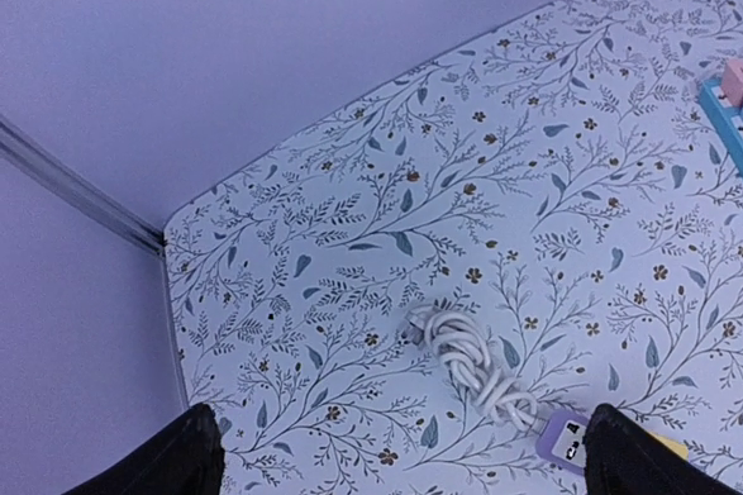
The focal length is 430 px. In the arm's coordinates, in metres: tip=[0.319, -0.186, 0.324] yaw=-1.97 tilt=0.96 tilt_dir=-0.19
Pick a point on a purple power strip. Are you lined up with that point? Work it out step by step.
Purple power strip: at (561, 443)
Spot straight below the gripper: (499, 429)
Error right in the picture: about 0.056 m
Error up in the picture: about -0.017 m
Picture right, in the arm's axes = (cos(yaw), sin(yaw)) = (cos(-1.97), sin(-1.97)) = (-0.389, -0.921)
Picture up, in the arm's axes = (-sin(yaw), cos(yaw)) = (0.921, -0.389)
Move = error right * picture right + error up * picture up = 0.056 * (-0.389, -0.921) + (-0.017) * (0.921, -0.389) = (-0.037, -0.045) m
New position = tip + move = (0.319, -0.186) + (-0.037, -0.045) = (0.282, -0.231) m
Length of the move = sqrt((-0.037)^2 + (-0.045)^2) = 0.058 m
Lined up (within 0.02 m)? 0.058 >= 0.02, so no
